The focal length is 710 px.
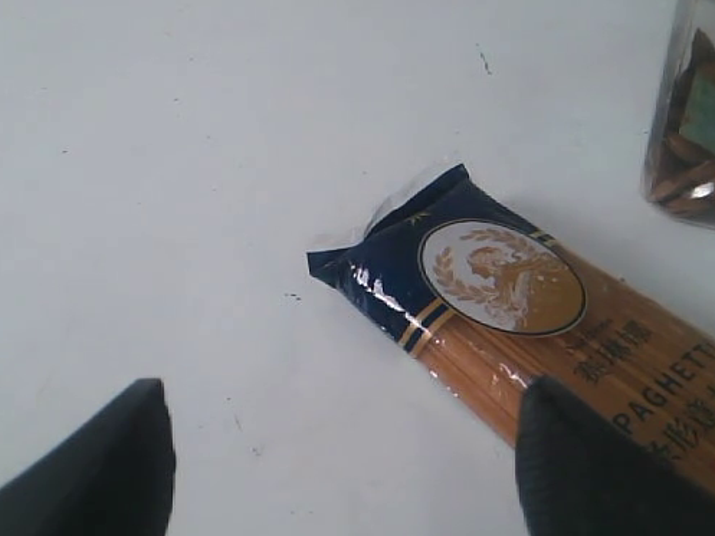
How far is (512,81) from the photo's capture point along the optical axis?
17.35 inches

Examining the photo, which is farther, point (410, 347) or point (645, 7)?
point (645, 7)

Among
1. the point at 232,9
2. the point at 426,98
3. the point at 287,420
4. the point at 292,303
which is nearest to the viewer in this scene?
the point at 287,420

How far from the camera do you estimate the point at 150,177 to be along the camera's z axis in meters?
0.408

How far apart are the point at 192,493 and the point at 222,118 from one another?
259 millimetres

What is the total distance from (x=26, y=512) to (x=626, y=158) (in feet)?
1.161

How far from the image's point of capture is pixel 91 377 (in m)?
0.306

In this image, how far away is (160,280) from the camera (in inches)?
13.56

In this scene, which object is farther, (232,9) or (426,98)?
(232,9)

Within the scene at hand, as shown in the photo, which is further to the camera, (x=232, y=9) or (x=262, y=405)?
(x=232, y=9)

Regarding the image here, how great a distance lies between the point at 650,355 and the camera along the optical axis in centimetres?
25.2

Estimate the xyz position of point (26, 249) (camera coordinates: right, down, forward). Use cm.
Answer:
(-17.6, -1.0, 37.3)

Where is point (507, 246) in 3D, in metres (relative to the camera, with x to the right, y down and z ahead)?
(0.062, -0.009, 0.294)

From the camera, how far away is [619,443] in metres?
0.095

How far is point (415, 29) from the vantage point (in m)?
0.508

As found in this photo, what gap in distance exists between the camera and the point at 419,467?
0.854 ft

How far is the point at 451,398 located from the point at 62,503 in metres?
0.213

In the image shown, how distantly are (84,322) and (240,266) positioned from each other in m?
0.077

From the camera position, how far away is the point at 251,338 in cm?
31.2

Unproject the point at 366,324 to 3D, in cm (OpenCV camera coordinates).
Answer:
(0.4, 2.4, 31.1)

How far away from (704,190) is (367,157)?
0.171 meters

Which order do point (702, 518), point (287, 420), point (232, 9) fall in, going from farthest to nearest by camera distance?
point (232, 9) → point (287, 420) → point (702, 518)

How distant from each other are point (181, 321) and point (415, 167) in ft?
0.499
